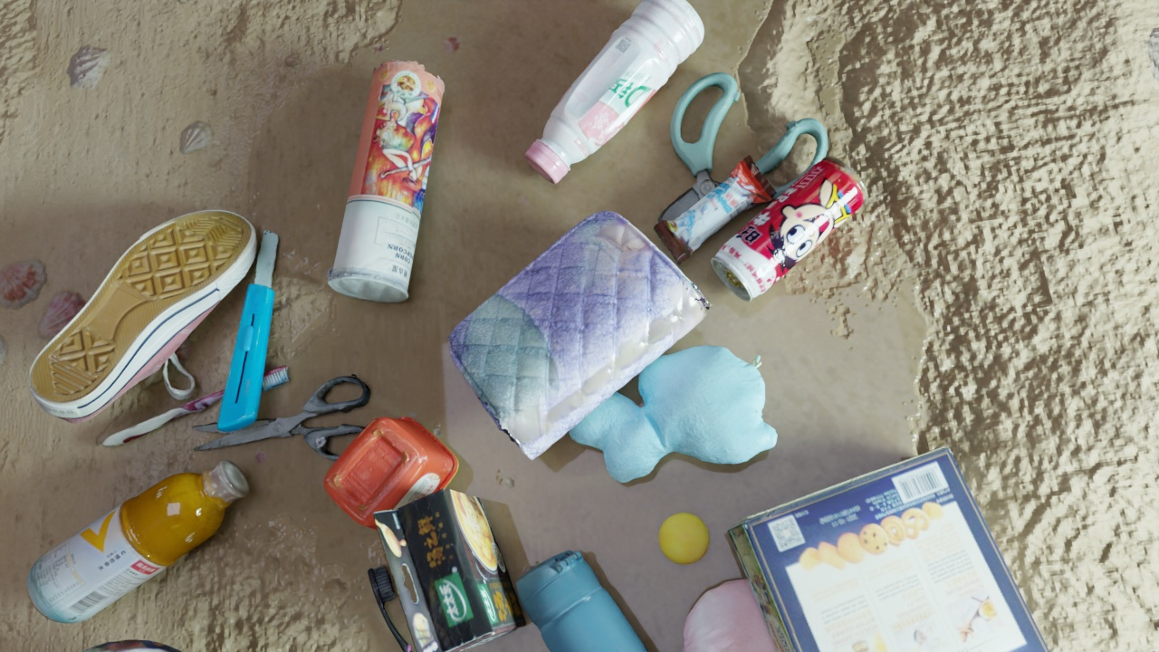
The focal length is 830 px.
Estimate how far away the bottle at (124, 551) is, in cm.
71.6
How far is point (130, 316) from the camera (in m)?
0.72
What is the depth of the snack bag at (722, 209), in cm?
72.1
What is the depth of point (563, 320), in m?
0.66
